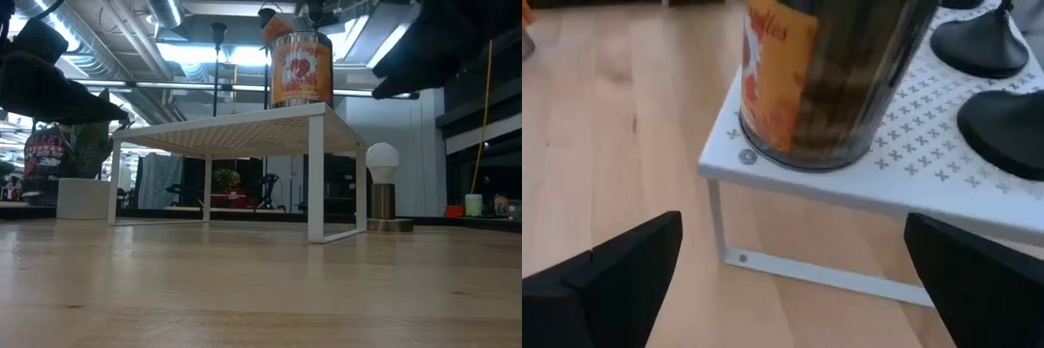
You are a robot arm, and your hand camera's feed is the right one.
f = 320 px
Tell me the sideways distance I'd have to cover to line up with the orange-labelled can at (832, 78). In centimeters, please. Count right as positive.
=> 1.3
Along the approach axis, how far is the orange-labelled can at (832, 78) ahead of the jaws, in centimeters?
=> 2.5
